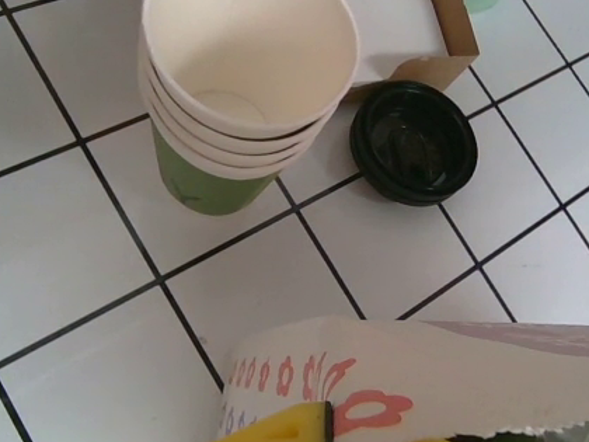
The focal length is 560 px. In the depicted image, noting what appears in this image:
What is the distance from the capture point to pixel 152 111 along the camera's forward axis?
0.815 feet

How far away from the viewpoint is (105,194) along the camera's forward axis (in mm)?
345

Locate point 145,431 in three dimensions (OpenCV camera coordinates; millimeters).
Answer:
(-83, 117, 310)

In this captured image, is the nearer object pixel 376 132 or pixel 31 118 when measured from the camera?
pixel 31 118

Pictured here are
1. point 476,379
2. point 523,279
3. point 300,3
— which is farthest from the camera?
point 523,279

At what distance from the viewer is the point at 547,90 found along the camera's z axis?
1.541 feet

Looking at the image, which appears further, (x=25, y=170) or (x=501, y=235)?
(x=501, y=235)

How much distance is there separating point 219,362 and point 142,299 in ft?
0.193

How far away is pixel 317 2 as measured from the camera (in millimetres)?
246

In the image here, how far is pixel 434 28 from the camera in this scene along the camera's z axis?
0.416 m

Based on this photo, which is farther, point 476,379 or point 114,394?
point 114,394

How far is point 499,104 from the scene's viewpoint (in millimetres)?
450

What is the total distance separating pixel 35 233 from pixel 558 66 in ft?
1.442

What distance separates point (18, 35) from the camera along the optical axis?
1.186 feet

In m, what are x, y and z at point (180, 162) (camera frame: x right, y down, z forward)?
(-0.055, -0.028, 0.271)

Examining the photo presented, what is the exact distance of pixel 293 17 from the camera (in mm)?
259

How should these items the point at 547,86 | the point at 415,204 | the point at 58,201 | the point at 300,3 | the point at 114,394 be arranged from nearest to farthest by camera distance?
1. the point at 300,3
2. the point at 114,394
3. the point at 58,201
4. the point at 415,204
5. the point at 547,86

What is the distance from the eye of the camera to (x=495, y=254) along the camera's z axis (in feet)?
1.335

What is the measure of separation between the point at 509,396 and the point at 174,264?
0.945 ft

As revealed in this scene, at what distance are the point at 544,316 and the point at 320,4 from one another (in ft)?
0.939

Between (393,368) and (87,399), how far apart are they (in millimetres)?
261

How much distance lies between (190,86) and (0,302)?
158 millimetres

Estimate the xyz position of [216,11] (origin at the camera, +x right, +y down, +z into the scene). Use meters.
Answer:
(-0.036, -0.097, 0.261)
